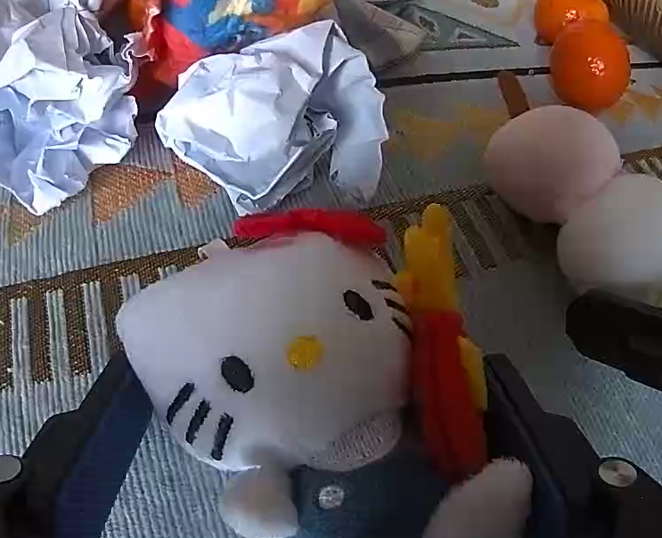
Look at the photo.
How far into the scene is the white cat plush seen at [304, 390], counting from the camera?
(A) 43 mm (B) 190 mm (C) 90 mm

C

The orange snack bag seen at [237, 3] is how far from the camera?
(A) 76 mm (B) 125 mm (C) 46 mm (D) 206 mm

B

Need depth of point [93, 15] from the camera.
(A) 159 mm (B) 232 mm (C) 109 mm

A

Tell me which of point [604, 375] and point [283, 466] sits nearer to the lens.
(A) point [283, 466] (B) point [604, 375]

A

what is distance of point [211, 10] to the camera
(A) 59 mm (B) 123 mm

B

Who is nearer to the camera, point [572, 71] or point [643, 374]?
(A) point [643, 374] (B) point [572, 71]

A

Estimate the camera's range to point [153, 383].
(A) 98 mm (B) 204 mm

A

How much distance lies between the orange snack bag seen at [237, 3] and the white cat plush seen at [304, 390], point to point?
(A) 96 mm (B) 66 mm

A

